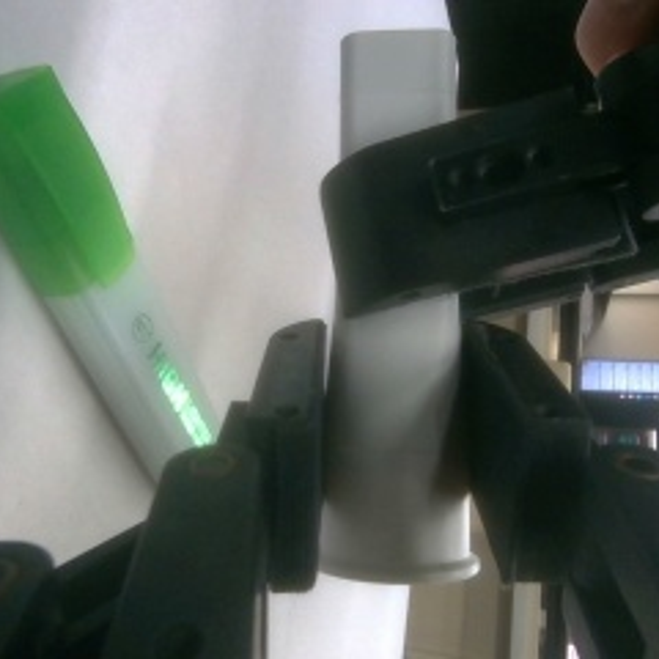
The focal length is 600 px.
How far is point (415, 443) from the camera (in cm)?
7.5
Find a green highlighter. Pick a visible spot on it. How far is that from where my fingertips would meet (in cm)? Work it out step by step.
Where the fingertips would meet: at (386, 364), depth: about 11.2 cm
Green highlighter: at (12, 130), depth: about 10.5 cm
Forward = object depth - fingertip depth = 10.5 - 11.2 = -0.7 cm
Right of the fingertips: about -6.7 cm
Down from the fingertips: about -4.2 cm
Total distance = sqrt(forward^2 + right^2 + down^2) = sqrt((-0.7)^2 + (-6.7)^2 + (-4.2)^2) = 7.9 cm
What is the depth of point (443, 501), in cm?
7.5
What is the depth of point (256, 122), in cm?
21.7
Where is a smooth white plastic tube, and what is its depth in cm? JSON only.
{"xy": [394, 534], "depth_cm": 7.5}
